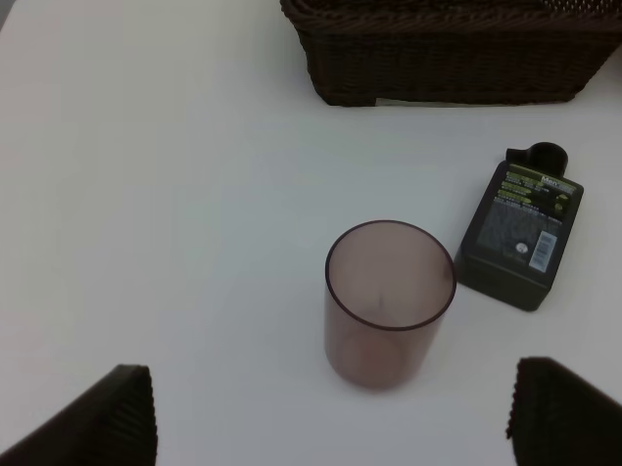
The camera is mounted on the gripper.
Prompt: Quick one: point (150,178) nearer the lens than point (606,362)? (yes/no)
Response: no

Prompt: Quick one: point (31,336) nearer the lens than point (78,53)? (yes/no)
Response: yes

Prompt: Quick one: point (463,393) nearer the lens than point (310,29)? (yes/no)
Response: yes

